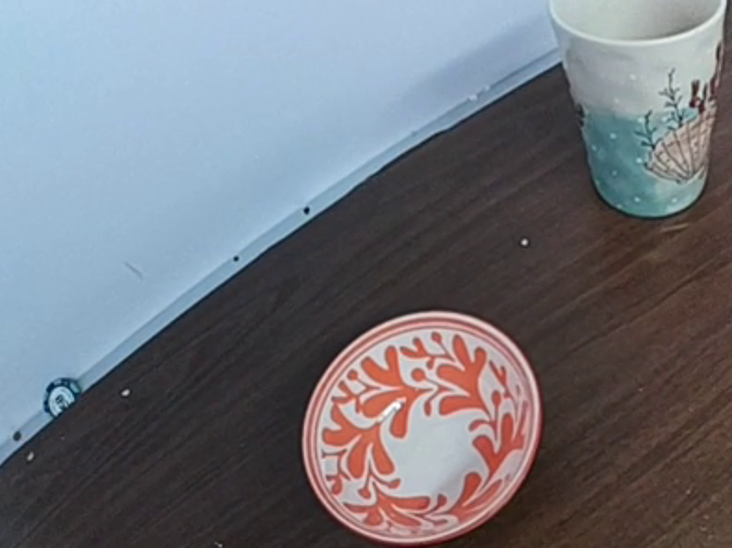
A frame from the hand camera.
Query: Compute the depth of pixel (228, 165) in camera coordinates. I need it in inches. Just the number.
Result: 17.9
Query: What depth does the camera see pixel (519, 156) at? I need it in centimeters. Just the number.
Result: 42.9
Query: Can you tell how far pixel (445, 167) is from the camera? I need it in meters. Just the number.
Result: 0.450
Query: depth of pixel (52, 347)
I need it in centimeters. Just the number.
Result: 47.4
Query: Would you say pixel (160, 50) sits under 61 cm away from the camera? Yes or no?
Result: yes
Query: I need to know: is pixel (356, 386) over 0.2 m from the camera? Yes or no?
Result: yes
